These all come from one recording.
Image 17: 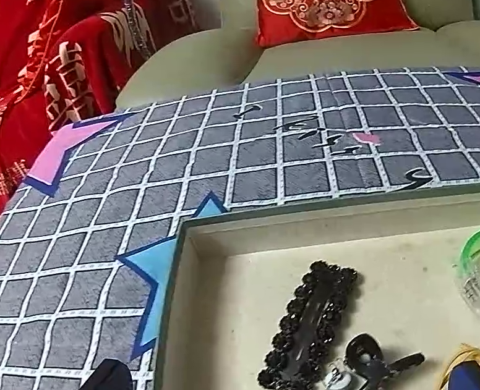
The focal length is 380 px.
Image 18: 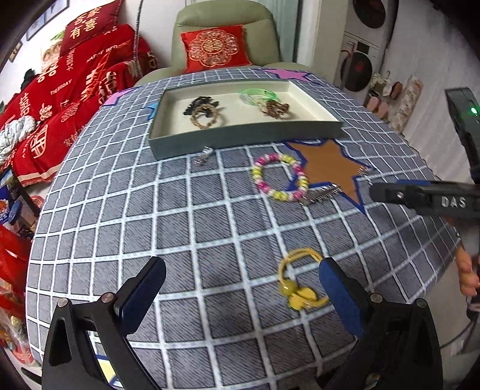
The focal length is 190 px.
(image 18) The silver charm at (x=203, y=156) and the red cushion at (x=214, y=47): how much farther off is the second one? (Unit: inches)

23.8 in

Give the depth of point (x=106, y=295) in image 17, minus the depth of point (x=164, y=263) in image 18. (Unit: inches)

5.4 in

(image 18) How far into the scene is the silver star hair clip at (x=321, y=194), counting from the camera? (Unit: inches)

7.8 in

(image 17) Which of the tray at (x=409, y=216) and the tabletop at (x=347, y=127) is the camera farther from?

the tabletop

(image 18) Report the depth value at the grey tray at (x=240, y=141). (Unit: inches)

9.4 in

